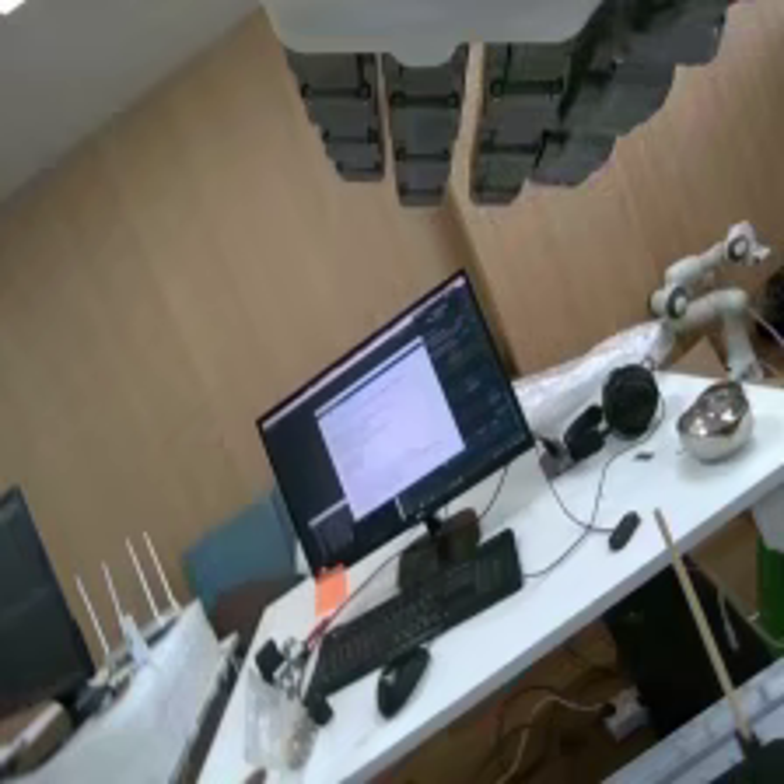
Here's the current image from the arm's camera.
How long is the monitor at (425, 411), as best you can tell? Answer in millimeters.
Around 536 millimeters long.
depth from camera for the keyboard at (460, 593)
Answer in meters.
Depth: 0.880 meters.
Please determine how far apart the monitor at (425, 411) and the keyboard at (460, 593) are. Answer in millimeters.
Estimated: 309 millimeters.
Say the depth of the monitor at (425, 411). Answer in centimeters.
About 106.0 centimeters.
